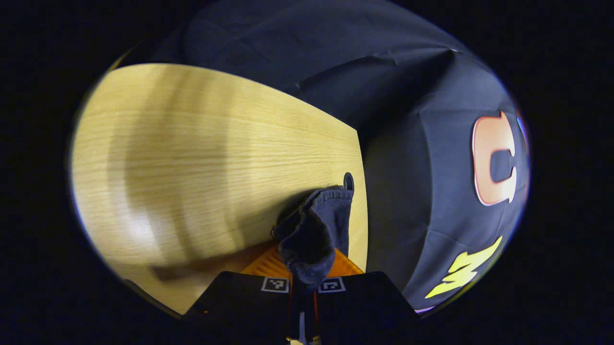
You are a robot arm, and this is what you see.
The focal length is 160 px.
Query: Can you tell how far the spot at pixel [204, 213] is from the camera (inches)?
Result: ~3 in.
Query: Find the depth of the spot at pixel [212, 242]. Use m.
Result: ~0.08 m.
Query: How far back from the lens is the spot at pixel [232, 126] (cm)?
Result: ~11 cm.
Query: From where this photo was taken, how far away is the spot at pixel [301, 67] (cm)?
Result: ~35 cm.
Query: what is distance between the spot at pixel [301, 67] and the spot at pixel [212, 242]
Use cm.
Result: ~50 cm.
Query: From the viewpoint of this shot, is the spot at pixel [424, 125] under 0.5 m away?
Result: Yes.
